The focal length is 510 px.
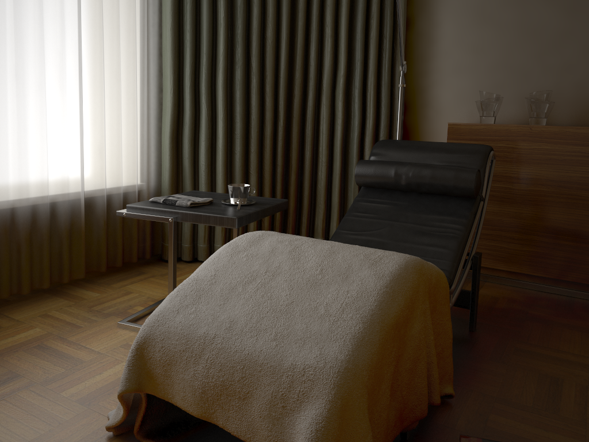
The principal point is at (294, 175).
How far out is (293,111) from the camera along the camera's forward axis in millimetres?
3190

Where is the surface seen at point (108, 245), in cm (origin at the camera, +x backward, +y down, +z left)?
(-281, 39, 103)

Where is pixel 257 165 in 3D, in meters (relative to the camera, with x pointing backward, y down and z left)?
(-3.10, -0.06, 0.22)

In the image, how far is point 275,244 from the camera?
5.13 ft

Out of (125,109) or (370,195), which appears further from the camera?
(125,109)

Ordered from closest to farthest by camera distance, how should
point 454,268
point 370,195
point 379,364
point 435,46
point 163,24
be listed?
point 379,364 → point 454,268 → point 370,195 → point 163,24 → point 435,46

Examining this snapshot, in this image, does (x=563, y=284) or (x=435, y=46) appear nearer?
(x=563, y=284)

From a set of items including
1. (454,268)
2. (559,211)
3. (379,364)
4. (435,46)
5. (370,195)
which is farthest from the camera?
(435,46)

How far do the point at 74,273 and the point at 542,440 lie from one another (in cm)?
218

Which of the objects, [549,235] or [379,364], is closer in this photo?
[379,364]

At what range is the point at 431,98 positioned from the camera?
3.42m

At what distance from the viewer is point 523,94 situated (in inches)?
123

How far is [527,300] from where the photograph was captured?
8.60ft

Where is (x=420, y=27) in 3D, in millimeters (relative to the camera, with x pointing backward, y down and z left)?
(-3416, -990, -845)

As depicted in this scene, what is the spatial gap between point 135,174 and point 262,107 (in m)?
0.86

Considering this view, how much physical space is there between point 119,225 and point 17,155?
2.27 feet

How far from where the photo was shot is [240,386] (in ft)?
3.77

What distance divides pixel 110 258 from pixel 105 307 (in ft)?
1.74

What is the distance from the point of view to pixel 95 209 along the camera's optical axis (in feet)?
8.86

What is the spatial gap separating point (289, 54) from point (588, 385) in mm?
2307

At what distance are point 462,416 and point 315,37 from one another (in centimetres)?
228

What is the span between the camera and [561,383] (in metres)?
1.78

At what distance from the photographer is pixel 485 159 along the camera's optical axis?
2306 millimetres
